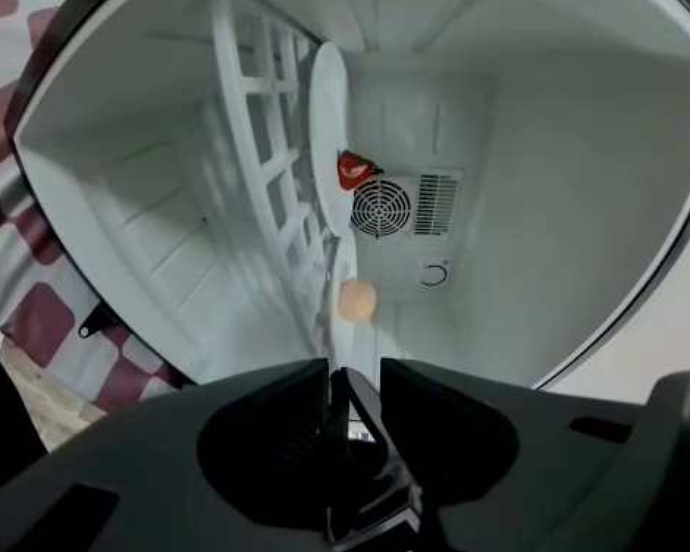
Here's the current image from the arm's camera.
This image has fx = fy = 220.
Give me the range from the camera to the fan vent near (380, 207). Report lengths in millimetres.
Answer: 265
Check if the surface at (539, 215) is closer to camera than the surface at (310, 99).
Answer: No.
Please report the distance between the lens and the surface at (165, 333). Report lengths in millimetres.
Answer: 237
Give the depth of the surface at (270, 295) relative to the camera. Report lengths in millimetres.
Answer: 421
